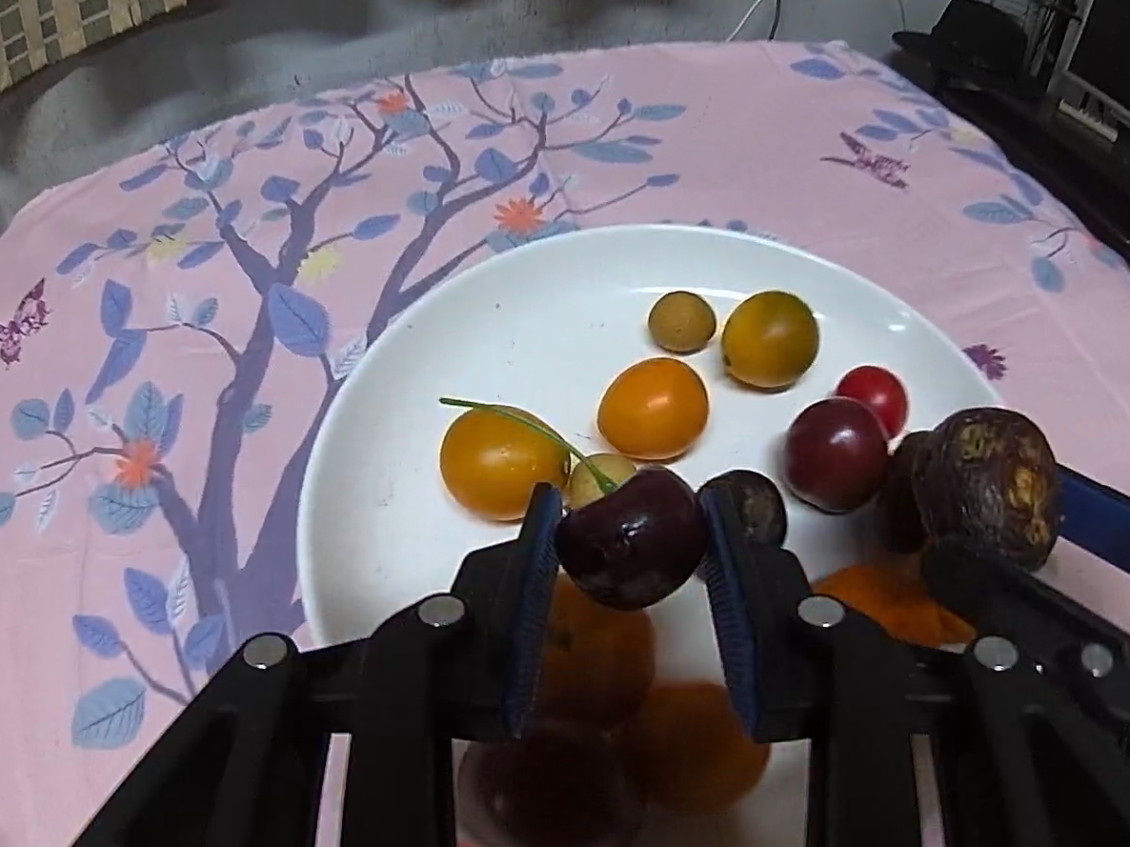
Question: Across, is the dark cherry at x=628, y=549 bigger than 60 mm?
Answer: No

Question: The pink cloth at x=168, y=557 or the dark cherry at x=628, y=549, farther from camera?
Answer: The pink cloth

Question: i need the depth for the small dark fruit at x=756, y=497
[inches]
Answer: 6.7 in

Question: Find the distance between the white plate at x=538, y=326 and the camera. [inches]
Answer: 9.2 in

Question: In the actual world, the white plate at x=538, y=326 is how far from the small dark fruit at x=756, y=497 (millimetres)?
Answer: 112 mm

